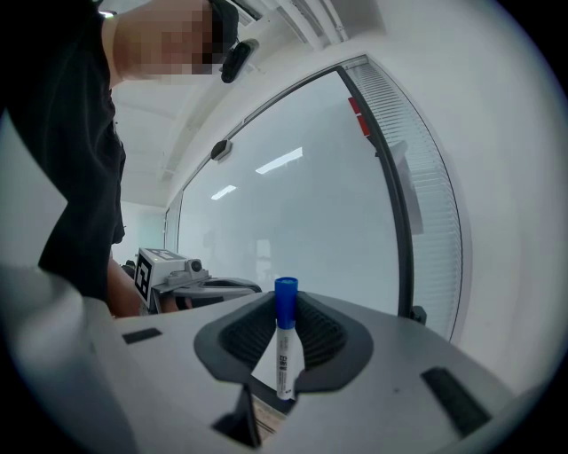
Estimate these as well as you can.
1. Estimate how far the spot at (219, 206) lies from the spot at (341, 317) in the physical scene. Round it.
50 cm
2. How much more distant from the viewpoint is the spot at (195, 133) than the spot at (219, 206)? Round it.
166 cm
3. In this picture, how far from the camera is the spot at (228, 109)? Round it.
134 cm
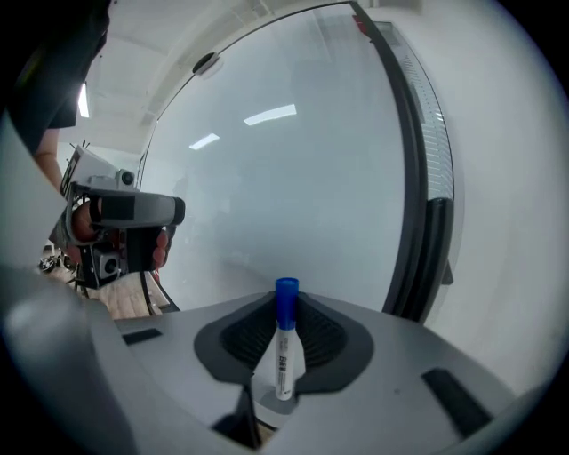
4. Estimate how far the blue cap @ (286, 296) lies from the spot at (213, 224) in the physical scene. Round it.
17 cm
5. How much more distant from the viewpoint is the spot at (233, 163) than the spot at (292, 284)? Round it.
8 cm
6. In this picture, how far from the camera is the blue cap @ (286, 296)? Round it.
10 cm
